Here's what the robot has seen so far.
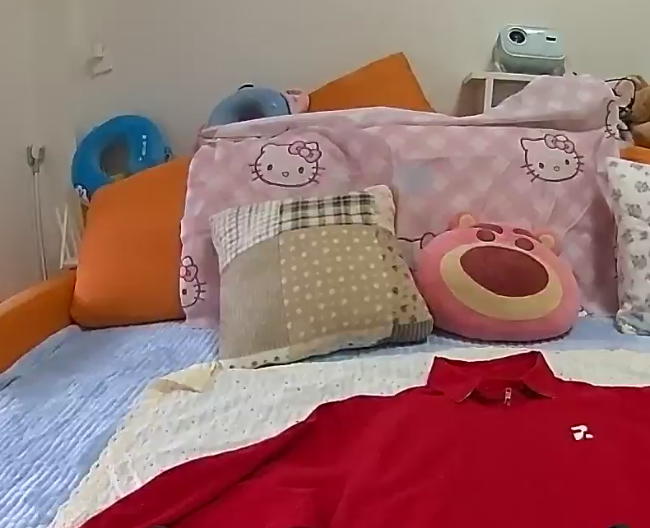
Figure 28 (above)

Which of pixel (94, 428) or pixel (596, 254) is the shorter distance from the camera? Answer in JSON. {"estimate": "pixel (94, 428)"}
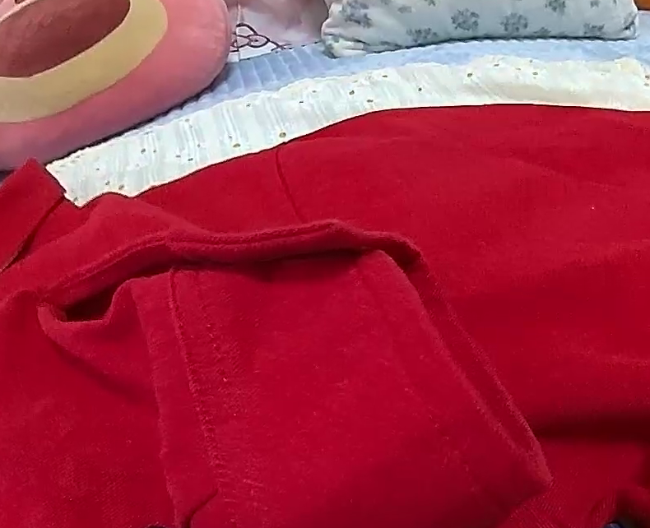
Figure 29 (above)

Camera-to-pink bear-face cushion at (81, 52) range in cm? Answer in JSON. {"estimate_cm": 42.4}
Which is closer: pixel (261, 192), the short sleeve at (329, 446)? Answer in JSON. {"estimate": "short sleeve at (329, 446)"}
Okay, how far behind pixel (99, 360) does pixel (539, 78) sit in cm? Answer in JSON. {"estimate_cm": 21.9}
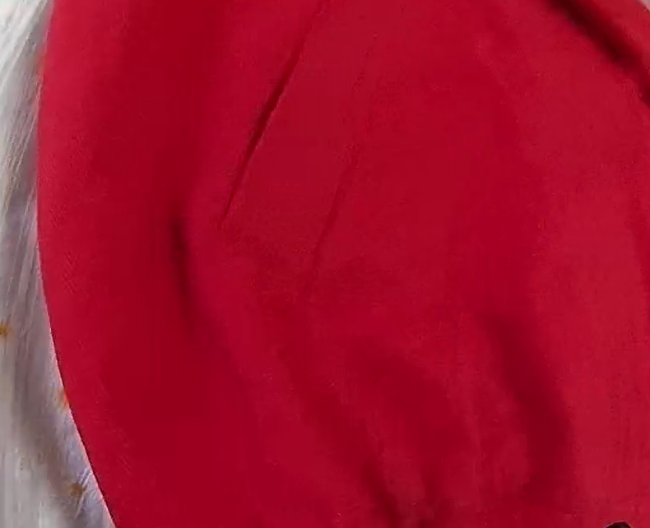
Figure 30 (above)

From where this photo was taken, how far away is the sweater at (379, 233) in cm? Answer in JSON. {"estimate_cm": 16.5}
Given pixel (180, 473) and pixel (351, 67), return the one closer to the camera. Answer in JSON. {"estimate": "pixel (180, 473)"}
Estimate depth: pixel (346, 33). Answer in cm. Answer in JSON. {"estimate_cm": 18.5}
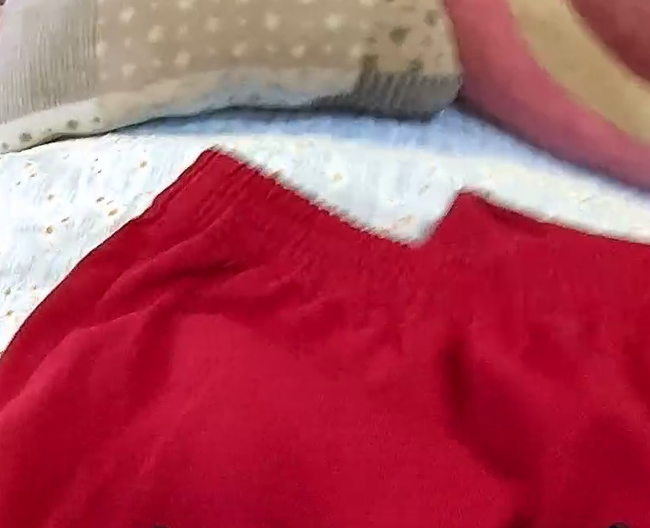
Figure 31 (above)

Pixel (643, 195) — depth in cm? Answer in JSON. {"estimate_cm": 38.7}
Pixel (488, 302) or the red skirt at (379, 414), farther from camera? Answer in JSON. {"estimate": "pixel (488, 302)"}
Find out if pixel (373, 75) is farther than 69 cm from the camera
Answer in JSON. {"estimate": false}
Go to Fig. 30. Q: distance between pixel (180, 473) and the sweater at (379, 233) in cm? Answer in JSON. {"estimate_cm": 9.6}
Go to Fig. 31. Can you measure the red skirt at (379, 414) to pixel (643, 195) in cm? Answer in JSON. {"estimate_cm": 37.1}
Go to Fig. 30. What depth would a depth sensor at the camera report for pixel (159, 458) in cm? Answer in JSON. {"estimate_cm": 10.6}
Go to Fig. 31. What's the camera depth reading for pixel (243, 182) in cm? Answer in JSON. {"estimate_cm": 23.2}
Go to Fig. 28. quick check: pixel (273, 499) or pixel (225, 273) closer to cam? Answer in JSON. {"estimate": "pixel (273, 499)"}
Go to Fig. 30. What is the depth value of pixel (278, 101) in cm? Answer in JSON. {"estimate_cm": 15.9}
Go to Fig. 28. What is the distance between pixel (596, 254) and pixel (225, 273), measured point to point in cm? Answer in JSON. {"estimate_cm": 86.0}
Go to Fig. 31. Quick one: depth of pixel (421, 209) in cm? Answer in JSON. {"estimate_cm": 27.6}
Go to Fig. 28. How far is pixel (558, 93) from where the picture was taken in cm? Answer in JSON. {"estimate_cm": 117.1}
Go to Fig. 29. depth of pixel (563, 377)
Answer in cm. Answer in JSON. {"estimate_cm": 10.6}
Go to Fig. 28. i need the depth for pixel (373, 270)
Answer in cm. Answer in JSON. {"estimate_cm": 95.2}
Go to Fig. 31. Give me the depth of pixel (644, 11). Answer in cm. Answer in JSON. {"estimate_cm": 33.8}
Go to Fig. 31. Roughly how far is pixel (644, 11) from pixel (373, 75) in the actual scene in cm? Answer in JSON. {"estimate_cm": 24.8}
